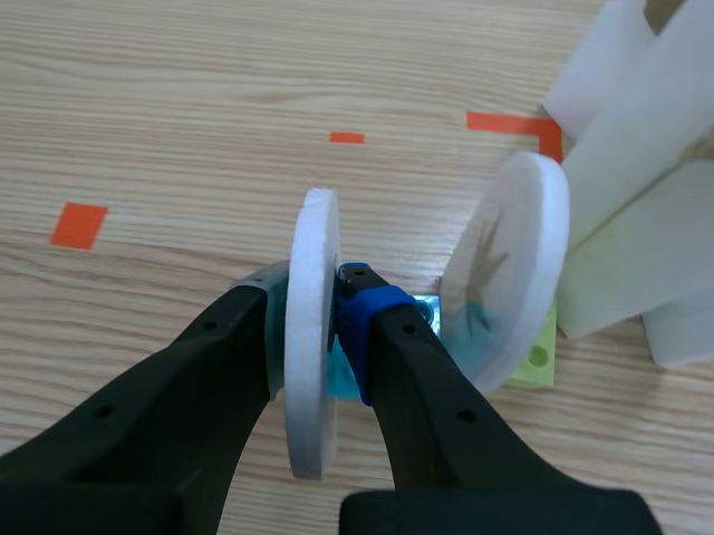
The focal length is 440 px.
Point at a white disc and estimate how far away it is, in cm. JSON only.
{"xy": [314, 229], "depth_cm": 8.9}
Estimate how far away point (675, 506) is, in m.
0.152
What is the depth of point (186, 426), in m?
0.072
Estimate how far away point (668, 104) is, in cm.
9.1
